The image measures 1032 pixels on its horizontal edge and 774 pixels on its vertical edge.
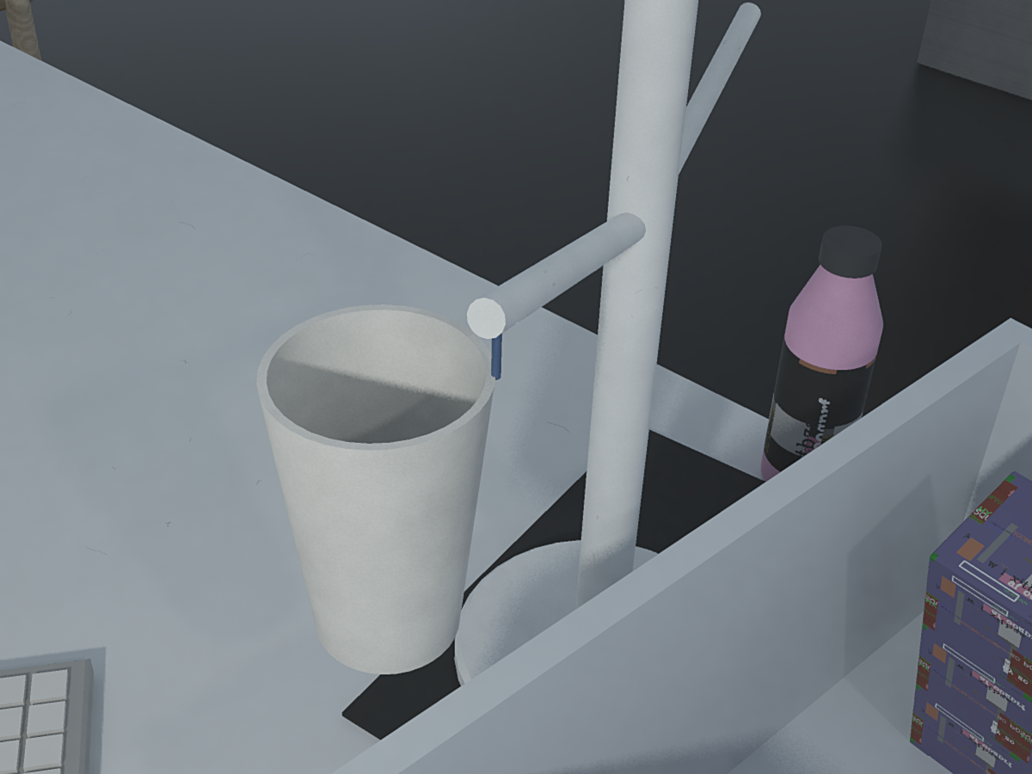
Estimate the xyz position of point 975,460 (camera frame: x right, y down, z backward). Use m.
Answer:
(0.219, 0.035, -0.652)

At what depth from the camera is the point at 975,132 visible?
2670mm

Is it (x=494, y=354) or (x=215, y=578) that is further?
(x=215, y=578)

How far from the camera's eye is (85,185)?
1040 millimetres

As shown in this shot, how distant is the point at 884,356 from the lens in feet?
6.824

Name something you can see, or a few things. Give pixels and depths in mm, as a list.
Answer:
- cup (380,496): 409 mm

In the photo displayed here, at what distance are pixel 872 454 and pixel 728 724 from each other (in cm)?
13.7

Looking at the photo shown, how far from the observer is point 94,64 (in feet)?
9.161

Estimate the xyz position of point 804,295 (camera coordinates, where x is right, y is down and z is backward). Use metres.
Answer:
(0.152, -0.048, -0.721)

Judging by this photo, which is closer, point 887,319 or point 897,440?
point 897,440

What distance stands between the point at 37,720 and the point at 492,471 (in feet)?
0.937

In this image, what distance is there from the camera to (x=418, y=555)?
43.3 centimetres

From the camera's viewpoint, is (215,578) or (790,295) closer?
(215,578)

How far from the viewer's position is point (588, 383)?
865 mm

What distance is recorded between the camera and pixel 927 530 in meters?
0.653

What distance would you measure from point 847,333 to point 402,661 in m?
0.342

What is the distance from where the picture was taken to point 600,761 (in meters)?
0.525

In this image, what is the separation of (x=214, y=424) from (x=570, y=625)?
1.331ft
